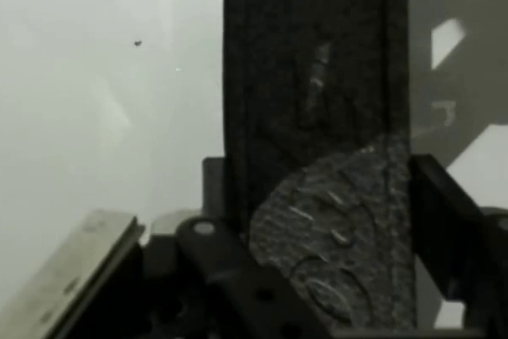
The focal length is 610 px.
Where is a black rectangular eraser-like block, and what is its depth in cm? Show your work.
Position in the image: (314, 16)
Opposite edges: (225, 150), (408, 145)
Size in the image = √((408 − 225)² + (150 − 145)²) = 183 px
Actual size ≈ 4.6 cm
Depth = focal length × actual size / size in the image = 610 × 4.6 / 183 = 15.3 cm
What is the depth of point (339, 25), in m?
0.161
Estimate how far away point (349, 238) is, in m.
0.154
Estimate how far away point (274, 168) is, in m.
0.158
